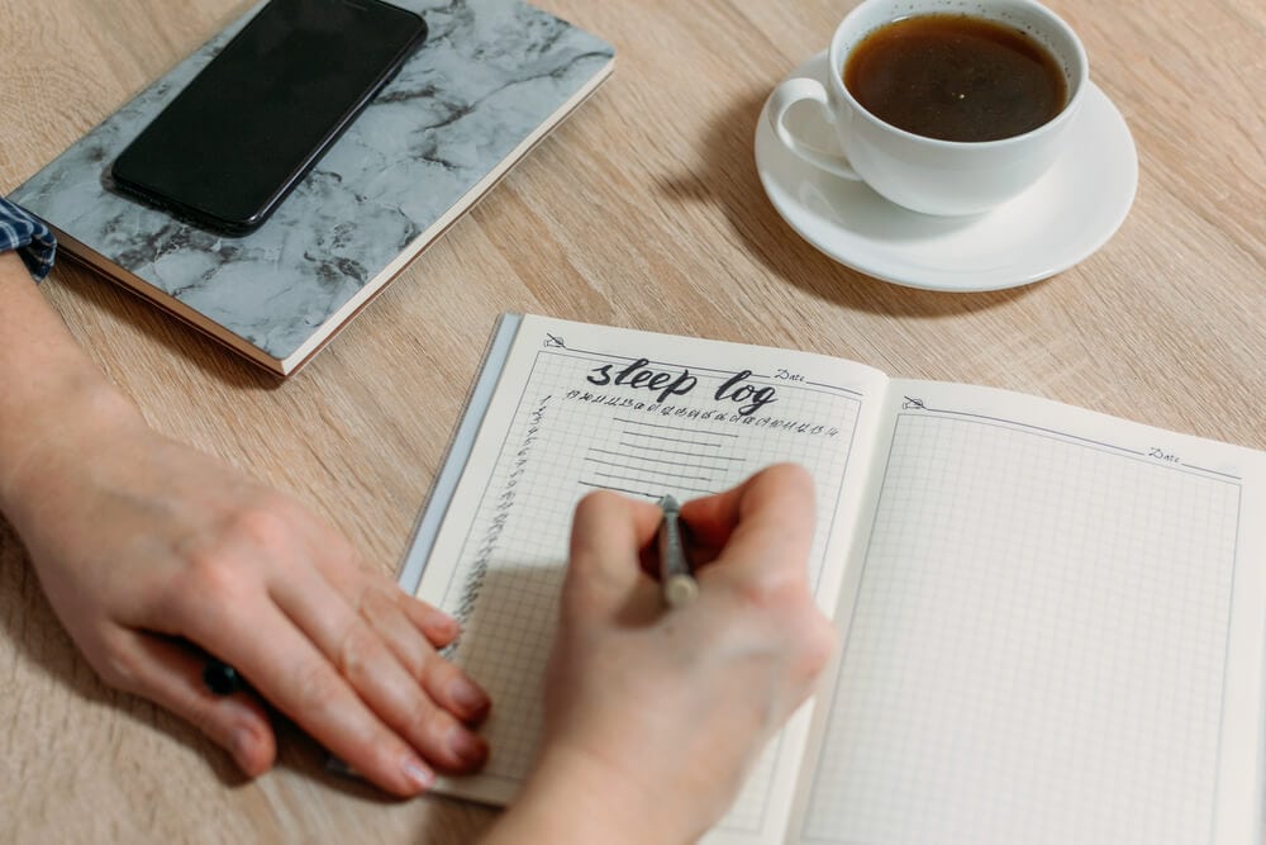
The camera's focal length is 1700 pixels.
**Question:** does the camera sit more than 10 inches from the black coffee at (955, 77)
a. No b. Yes
**Answer:** b.

**Question:** does the camera sit more than 20 inches from the white saucer at (957, 242)
a. Yes b. No
**Answer:** a.

**Question:** does the camera sit more than 40 inches from the pen at (674, 558)
a. Yes b. No
**Answer:** b.

**Question:** does the camera sit more than 20 inches from pixel (500, 141)
a. No b. Yes
**Answer:** b.

**Question:** does the camera sit more than 20 inches from pixel (890, 24)
a. No b. Yes
**Answer:** b.

**Question:** does the camera sit more than 40 inches from pixel (310, 622)
a. Yes b. No
**Answer:** b.

**Question:** Using depth, how far is the black coffee at (955, 77) from the pen at (674, 558)?
a. 18 inches b. 33 inches c. 10 inches d. 5 inches
**Answer:** c.

